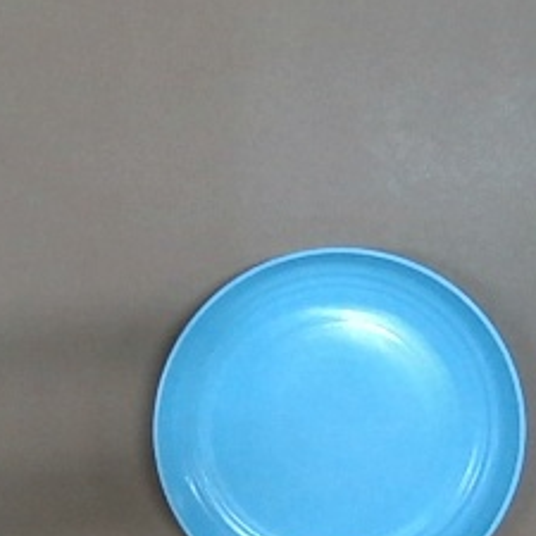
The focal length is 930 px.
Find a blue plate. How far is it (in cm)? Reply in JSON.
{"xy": [341, 403], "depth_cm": 50.6}
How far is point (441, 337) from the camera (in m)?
0.495
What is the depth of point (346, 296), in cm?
49.8
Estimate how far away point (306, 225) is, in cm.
50.5
